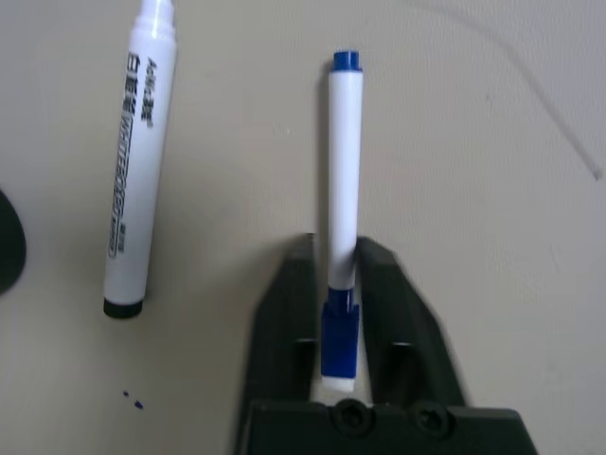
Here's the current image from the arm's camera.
the blue-capped marker located at (343, 217) depth estimate - 12.7 cm.
the black-capped marker located at (138, 152) camera depth - 12.5 cm.
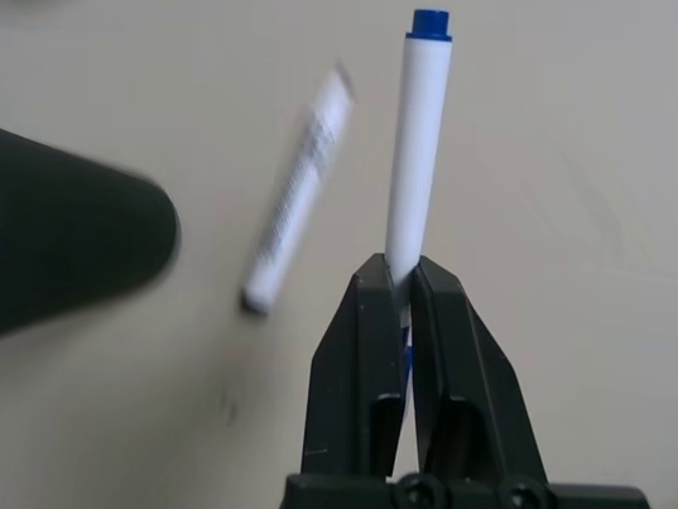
the white marker located at (412, 157) depth estimate - 10.8 cm.
the spot at pixel (563, 428) camera depth - 22.6 cm.
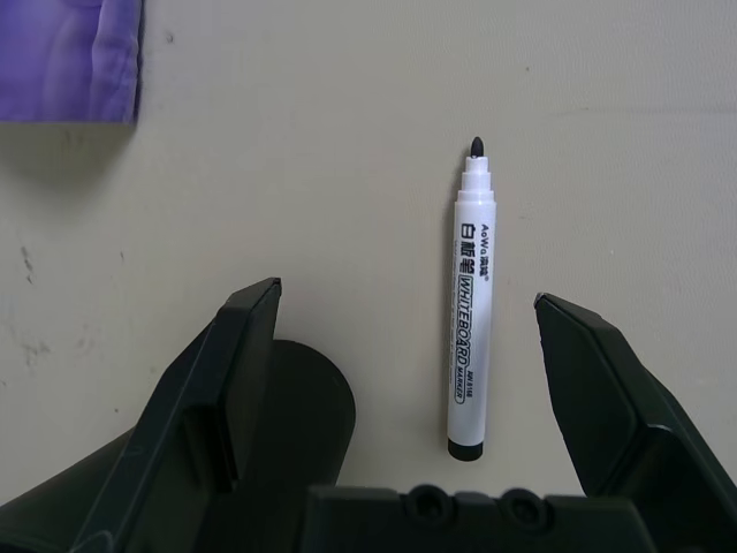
the black cup located at (303, 403) depth estimate - 16.8 cm.
the spot at pixel (157, 222) camera depth - 19.8 cm.
